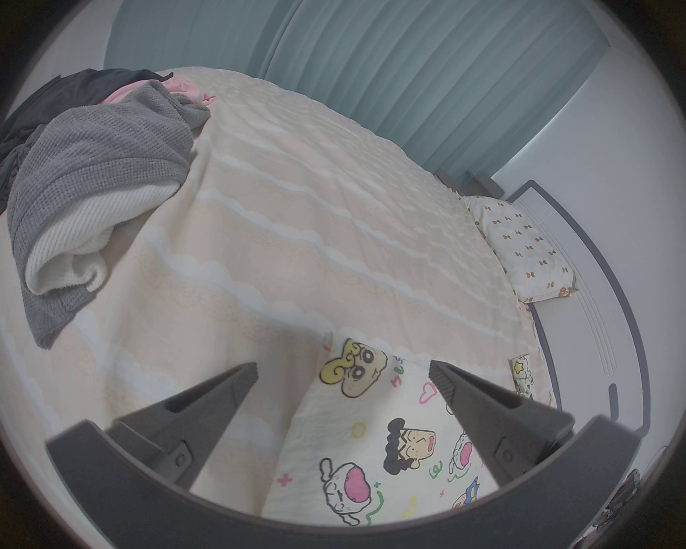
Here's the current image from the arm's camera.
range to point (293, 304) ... 0.130 m.
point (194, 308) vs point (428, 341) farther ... Point (428, 341).
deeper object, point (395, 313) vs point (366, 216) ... Point (366, 216).
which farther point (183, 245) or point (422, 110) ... Point (422, 110).
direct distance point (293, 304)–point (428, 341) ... 0.145 m.
